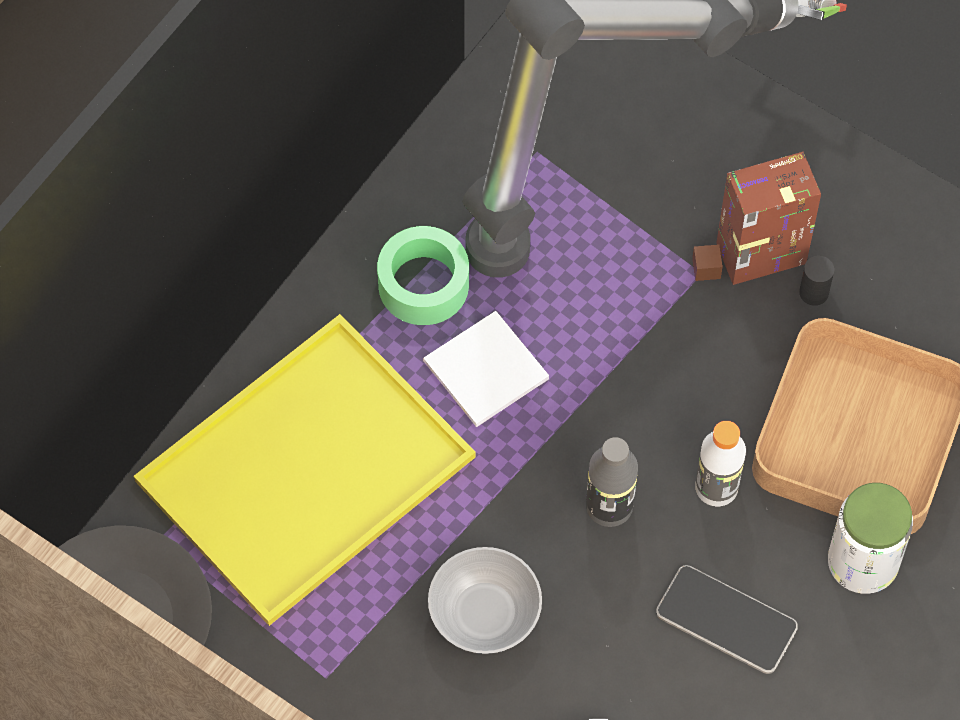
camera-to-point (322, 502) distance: 3.62 m
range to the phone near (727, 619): 3.56 m
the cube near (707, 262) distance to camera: 3.74 m
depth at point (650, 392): 3.69 m
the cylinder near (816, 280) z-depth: 3.69 m
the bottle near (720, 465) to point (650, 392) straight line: 0.20 m
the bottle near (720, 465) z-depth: 3.53 m
